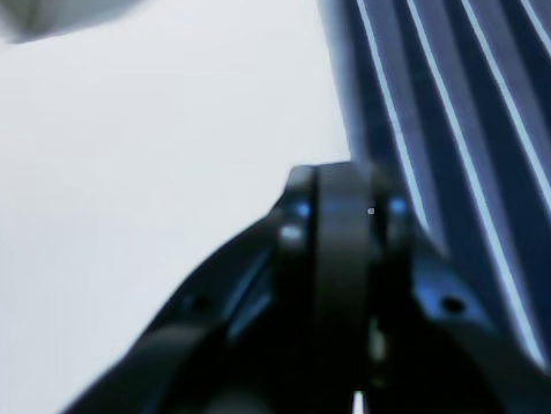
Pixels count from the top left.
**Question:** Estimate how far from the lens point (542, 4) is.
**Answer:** It's 28.3 centimeters away.

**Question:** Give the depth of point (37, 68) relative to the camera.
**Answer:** It's about 43.3 centimeters away.

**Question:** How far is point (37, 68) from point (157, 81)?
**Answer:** Looks like 10.8 centimeters.

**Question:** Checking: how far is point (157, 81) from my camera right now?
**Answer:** 37.2 centimeters or so.

